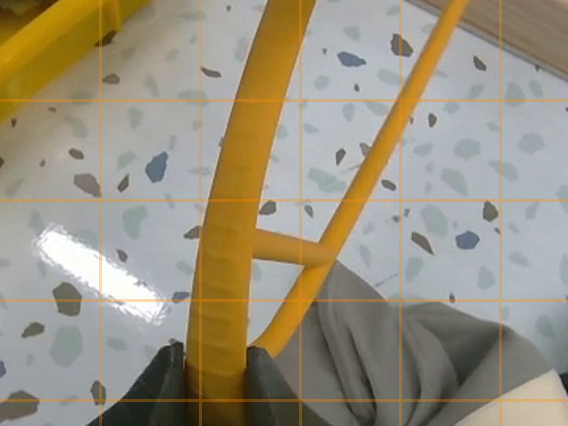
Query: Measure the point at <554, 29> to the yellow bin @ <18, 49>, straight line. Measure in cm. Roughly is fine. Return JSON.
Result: {"result_cm": 34}
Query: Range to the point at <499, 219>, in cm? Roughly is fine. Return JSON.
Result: {"result_cm": 41}
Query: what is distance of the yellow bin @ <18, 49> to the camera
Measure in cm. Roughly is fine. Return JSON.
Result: {"result_cm": 33}
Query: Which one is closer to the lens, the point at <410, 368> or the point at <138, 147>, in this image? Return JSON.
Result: {"result": "point at <410, 368>"}
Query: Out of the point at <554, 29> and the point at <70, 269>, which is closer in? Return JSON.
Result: {"result": "point at <70, 269>"}
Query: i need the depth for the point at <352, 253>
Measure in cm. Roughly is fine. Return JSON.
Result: {"result_cm": 39}
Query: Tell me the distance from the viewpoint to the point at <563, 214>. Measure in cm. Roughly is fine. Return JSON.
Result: {"result_cm": 42}
